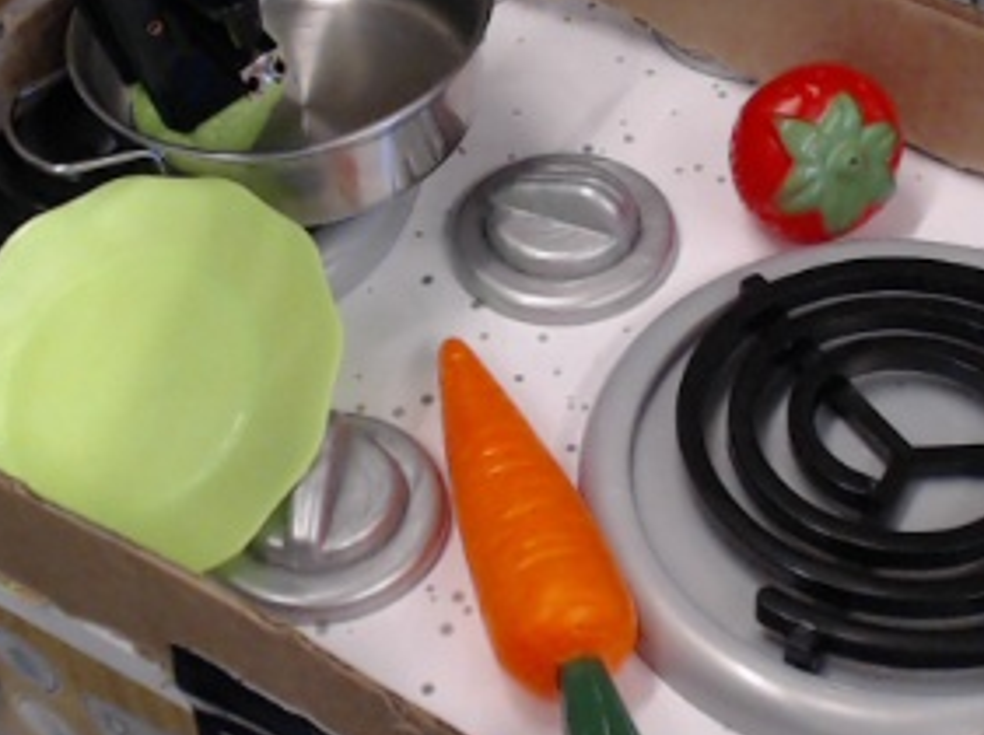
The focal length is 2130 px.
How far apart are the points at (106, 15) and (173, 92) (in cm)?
3.5
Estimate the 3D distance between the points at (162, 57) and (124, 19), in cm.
1.2
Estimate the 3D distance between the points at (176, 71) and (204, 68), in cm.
1.8
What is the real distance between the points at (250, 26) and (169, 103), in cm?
4.6
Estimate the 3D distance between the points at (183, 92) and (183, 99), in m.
0.002
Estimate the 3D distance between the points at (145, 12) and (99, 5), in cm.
4.5
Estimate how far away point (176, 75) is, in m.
0.453
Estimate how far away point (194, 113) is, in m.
0.469
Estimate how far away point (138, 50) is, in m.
0.450
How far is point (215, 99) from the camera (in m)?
0.478
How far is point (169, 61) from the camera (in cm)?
44.9
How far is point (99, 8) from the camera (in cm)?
47.8
